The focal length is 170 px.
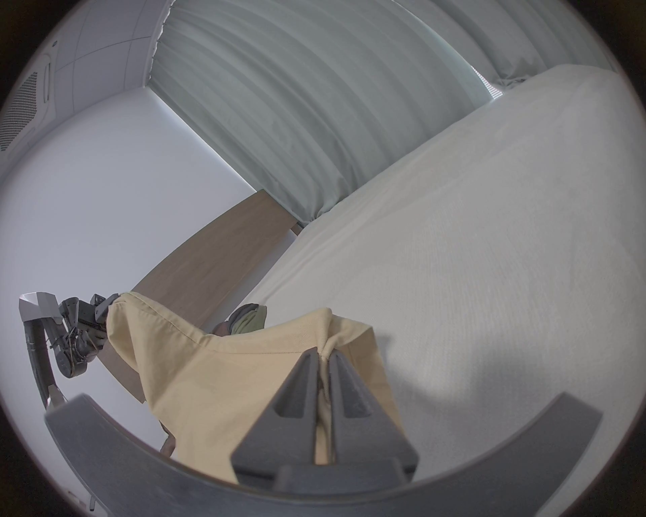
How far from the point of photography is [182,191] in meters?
0.97

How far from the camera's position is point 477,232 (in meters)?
0.13

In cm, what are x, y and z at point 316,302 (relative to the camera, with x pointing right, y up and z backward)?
(-0.9, -6.8, -26.7)

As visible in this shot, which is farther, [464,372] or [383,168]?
[383,168]

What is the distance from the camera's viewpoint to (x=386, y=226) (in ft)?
0.95

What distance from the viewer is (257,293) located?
0.68 metres

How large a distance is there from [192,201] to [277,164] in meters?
0.65

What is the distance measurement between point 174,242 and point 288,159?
0.90 meters

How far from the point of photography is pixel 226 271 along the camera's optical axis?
92.6 centimetres

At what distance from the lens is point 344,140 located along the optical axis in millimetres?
865

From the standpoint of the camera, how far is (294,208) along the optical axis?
129.9 centimetres

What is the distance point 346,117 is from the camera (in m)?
0.77

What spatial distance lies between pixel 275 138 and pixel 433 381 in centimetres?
129.3

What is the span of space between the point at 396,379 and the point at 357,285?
12.7cm

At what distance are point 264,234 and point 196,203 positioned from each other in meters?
0.54

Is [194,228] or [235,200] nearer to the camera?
[194,228]

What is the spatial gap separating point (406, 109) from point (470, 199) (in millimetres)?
828

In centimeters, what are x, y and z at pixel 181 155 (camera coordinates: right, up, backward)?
(-111.0, 80.8, -100.9)

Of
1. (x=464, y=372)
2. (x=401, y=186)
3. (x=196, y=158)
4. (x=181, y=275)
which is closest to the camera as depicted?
(x=464, y=372)

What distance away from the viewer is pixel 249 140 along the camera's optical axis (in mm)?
1042

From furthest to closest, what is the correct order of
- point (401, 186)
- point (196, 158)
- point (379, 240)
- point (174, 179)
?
point (196, 158) > point (174, 179) > point (401, 186) > point (379, 240)

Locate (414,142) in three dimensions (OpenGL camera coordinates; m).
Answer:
(0.470, 0.591, -0.722)
